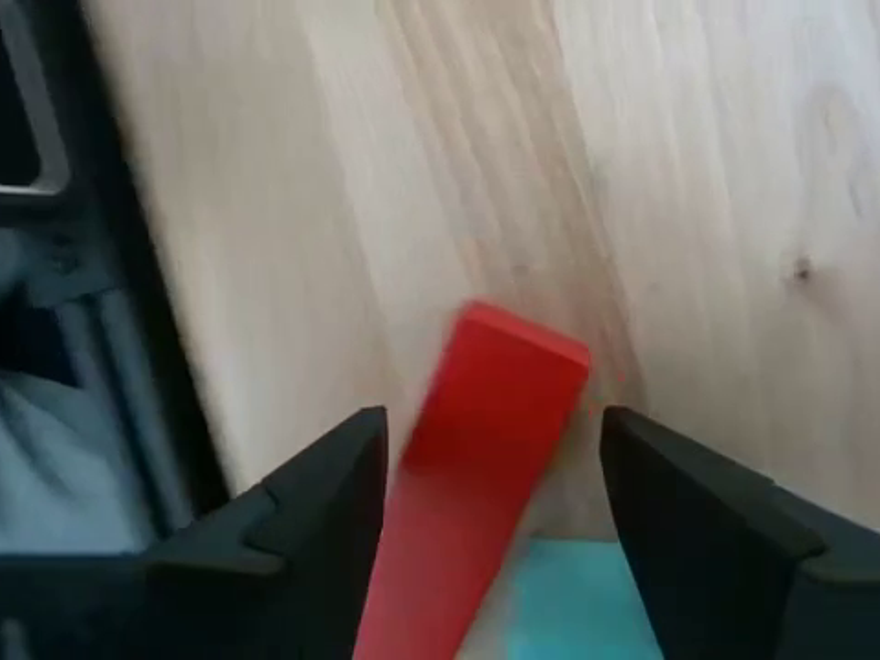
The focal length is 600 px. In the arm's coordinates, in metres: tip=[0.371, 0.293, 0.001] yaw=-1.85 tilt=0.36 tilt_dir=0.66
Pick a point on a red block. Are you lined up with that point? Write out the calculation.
Red block: pixel (479, 472)
Spot straight below the gripper: (496, 426)
Gap right in the picture ≈ -0.001 m
Gap up in the picture ≈ -0.007 m
Picture right, in the arm's axes = (cos(yaw), sin(yaw)) = (cos(-1.85), sin(-1.85)) = (-0.276, -0.961)
Picture up, in the arm's axes = (-sin(yaw), cos(yaw)) = (0.961, -0.276)
Move = gap right × picture right + gap up × picture up = -0.001 × (-0.276, -0.961) + (-0.007) × (0.961, -0.276) = (-0.006, 0.003) m
New position = tip + move = (0.371, 0.293) + (-0.006, 0.003) = (0.365, 0.296) m
Length of the move = √((-0.006)² + 0.003²) = 0.007 m
Lined up (within 0.02 m)? 0.007 < 0.02, so yes
